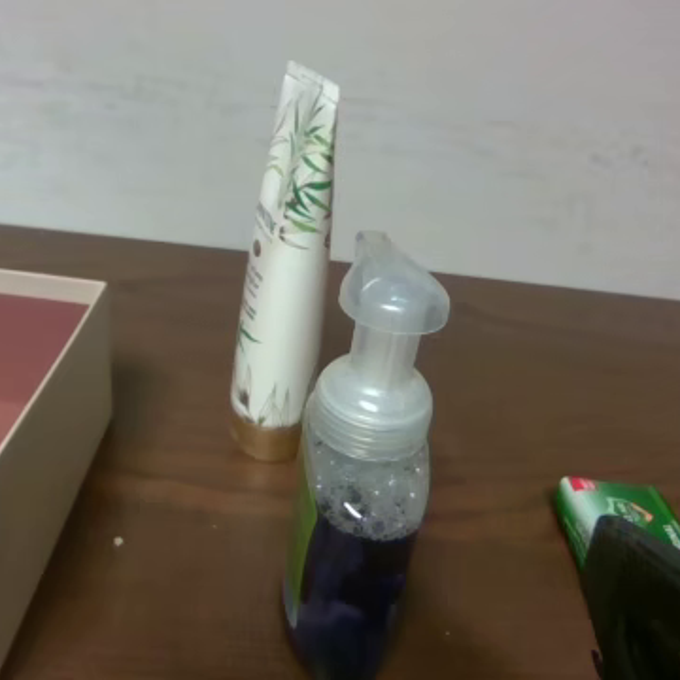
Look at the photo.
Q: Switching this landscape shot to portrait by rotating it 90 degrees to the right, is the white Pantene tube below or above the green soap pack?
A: Above
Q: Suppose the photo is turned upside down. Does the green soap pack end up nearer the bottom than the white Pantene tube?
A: No
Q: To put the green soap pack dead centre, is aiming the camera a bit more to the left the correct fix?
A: No
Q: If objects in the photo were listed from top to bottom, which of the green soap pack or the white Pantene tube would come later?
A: The green soap pack
